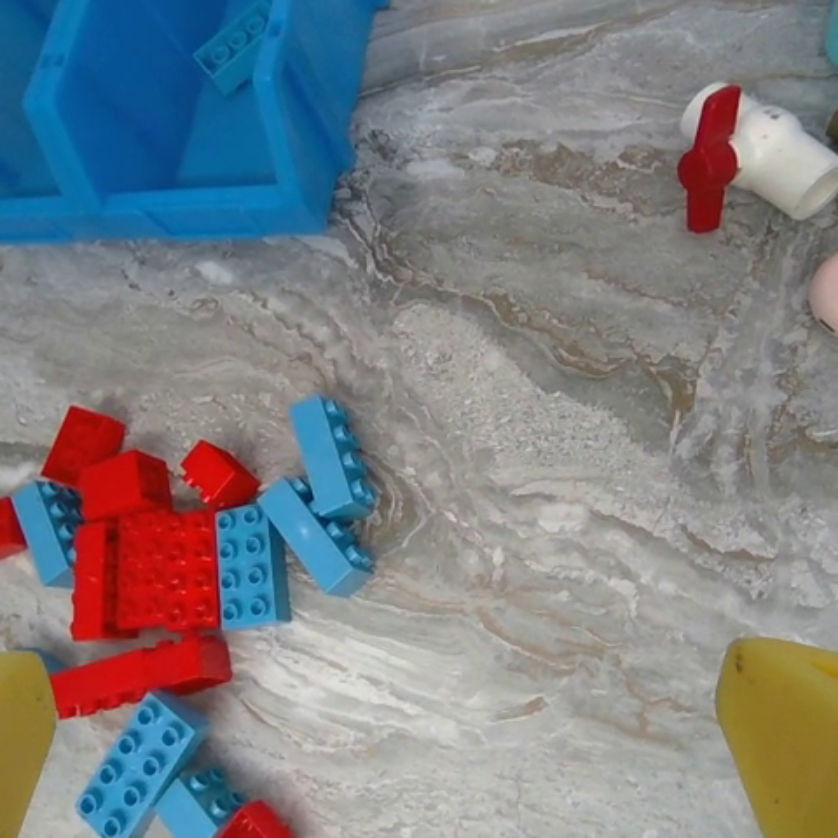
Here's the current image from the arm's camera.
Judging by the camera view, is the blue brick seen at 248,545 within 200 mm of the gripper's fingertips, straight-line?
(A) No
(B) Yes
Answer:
A
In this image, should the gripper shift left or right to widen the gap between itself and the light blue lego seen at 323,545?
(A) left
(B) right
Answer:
B
